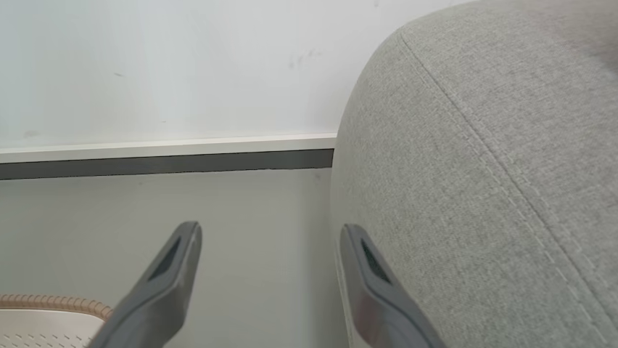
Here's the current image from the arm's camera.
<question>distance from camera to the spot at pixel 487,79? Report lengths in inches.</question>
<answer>7.7in</answer>
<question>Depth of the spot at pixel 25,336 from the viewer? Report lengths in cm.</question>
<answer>30.1cm</answer>
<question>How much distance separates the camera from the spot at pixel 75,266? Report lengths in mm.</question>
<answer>492mm</answer>
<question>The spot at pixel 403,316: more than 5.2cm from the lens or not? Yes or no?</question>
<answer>yes</answer>
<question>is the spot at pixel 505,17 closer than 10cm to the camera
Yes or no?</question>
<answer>no</answer>
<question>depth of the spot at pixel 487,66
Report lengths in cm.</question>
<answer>20.4cm</answer>
